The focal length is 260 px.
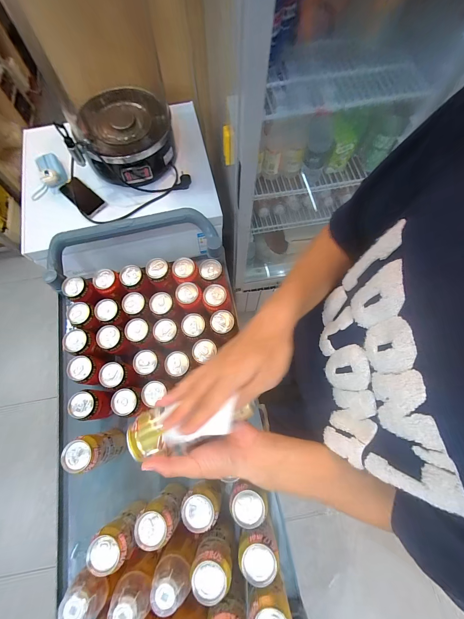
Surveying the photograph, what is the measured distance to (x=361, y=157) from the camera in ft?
2.941

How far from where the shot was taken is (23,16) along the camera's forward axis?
0.634 meters

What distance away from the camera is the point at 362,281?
304mm

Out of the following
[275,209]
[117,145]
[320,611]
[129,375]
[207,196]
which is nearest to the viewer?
[129,375]

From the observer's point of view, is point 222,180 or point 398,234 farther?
point 222,180

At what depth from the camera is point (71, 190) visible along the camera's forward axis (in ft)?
2.667

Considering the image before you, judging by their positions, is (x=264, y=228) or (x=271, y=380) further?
(x=264, y=228)

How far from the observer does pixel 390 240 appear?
27.7 cm

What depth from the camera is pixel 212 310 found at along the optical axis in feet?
1.955

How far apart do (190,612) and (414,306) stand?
57.7cm

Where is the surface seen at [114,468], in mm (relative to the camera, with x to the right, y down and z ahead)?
(-297, 401, 614)

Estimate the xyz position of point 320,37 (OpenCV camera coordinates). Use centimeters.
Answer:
(22.3, -69.7, 71.1)

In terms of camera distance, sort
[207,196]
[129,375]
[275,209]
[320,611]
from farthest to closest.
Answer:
1. [320,611]
2. [275,209]
3. [207,196]
4. [129,375]

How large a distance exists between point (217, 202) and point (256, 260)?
0.399 metres

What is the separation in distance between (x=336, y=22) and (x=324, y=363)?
2.942ft

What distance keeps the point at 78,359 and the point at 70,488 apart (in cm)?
32.3

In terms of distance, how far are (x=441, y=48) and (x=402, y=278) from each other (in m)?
0.825

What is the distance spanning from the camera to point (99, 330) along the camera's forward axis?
566 mm

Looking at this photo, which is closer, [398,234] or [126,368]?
[398,234]

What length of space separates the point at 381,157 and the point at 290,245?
443 millimetres

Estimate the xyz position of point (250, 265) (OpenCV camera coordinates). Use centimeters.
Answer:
(8.0, -20.1, 123.7)

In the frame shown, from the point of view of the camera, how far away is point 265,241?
3.888 feet

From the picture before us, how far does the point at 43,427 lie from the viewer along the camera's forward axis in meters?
1.354
